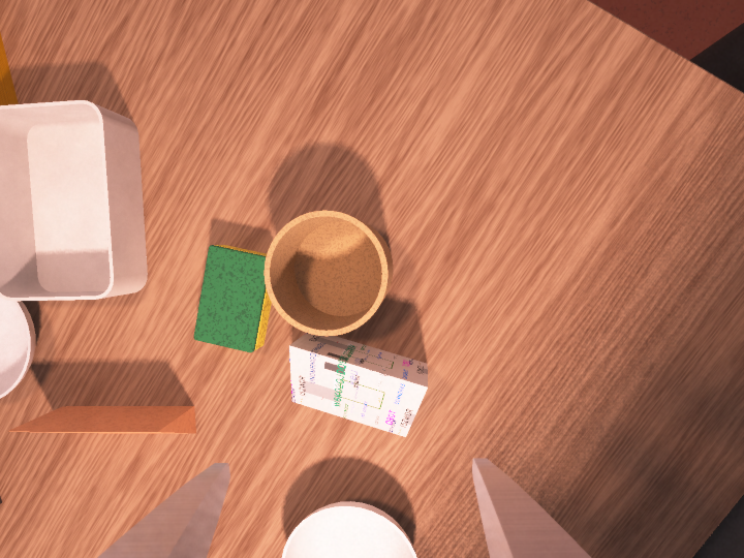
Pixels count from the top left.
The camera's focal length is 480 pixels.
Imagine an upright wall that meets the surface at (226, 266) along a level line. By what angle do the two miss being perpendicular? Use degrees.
Around 0°
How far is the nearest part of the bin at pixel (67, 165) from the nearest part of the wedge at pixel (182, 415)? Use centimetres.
Around 12.0 centimetres
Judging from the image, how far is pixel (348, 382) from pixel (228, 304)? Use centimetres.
Around 13.7 centimetres
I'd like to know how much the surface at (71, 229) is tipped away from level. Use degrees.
Around 0°
